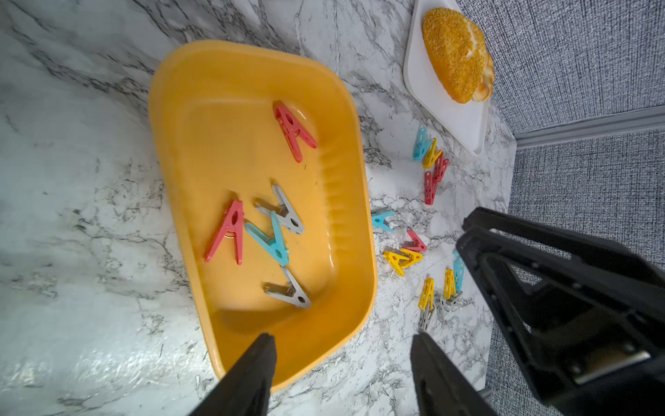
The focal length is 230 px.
Relative to the end effector, the yellow clothespin @ 393,257 falls on the right.
The grey clothespin @ 289,221 lies roughly 0.156 m from the fingertips.
From the lens, the teal clothespin @ 273,246 is about 0.227 m away.
Projected onto the approach axis, the distance from the fingertips to the yellow clothespin @ 393,257 comes to 0.225 m.
The left-right offset of the teal clothespin @ 273,246 with respect to the end effector is 0.063 m to the left.
